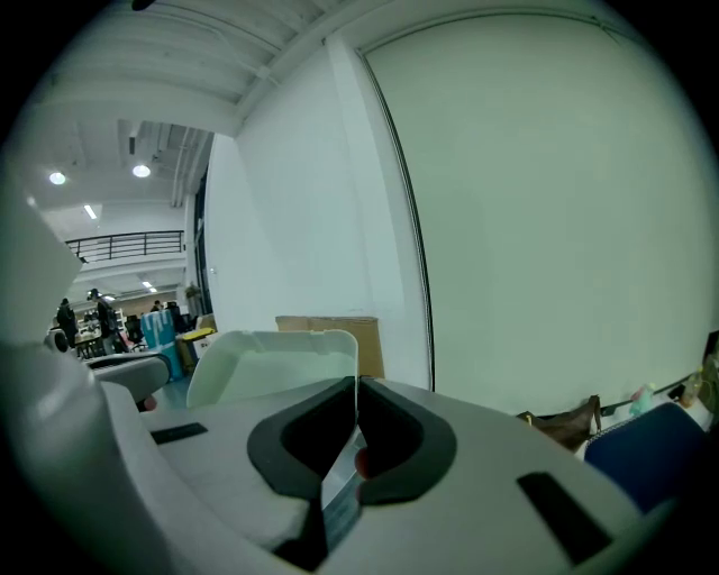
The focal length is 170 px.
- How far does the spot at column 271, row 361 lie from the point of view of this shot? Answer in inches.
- 6 inches
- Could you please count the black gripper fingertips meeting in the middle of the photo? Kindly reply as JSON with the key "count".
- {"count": 2}
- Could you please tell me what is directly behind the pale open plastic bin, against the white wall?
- A brown cardboard box
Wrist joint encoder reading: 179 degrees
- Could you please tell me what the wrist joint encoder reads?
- 179 degrees
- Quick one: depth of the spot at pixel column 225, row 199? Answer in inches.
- 48 inches
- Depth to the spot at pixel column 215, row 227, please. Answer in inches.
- 56 inches
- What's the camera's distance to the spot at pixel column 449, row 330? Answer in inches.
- 23 inches
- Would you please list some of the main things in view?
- Gripper, plastic bin, cardboard, white walls, railing, ceiling lights, people
